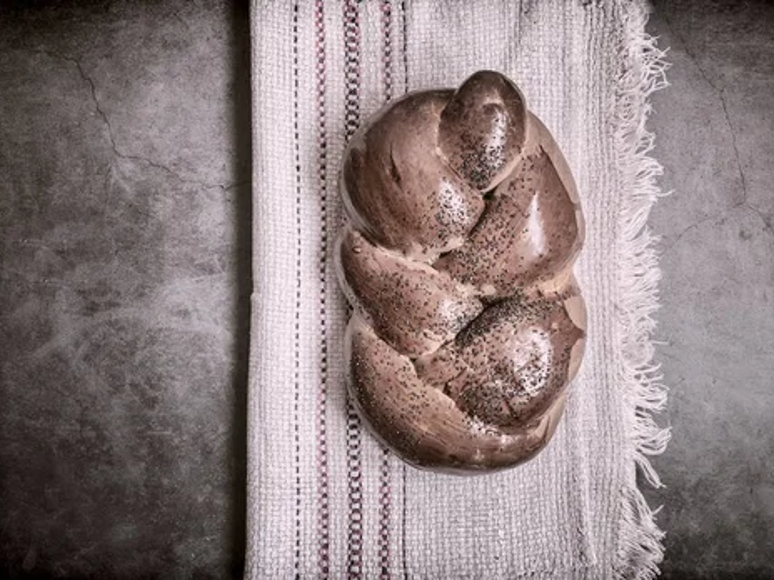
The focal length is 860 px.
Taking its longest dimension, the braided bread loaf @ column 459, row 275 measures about 253 millimetres.
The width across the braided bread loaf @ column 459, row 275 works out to 154 millimetres.
